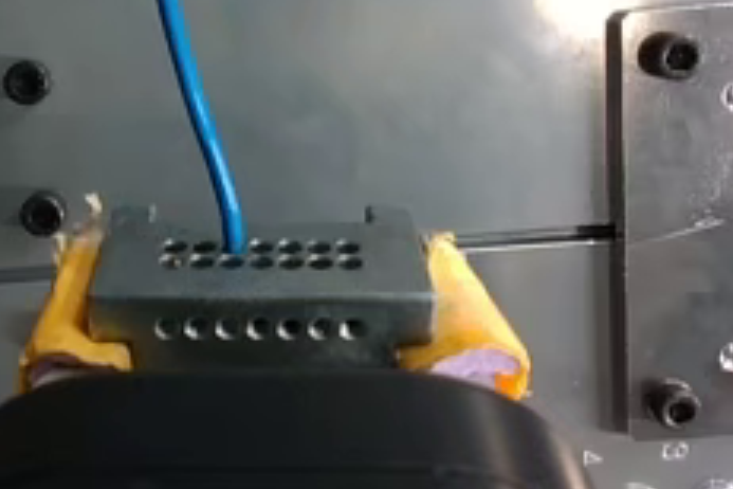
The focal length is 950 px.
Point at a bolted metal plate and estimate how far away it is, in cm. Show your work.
Position in the image: (725, 211)
Edges: (729, 1), (729, 433)
Span in pixels = 433 - 1 = 432 px
True span ≈ 10.0 cm
Distance = focal length * true span / span in pixels = 950 * 10.0 / 432 = 22.0 cm
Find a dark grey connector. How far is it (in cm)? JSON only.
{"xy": [261, 268], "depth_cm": 11.6}
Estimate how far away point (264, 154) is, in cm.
21.6
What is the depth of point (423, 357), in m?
0.110
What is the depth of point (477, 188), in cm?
21.7
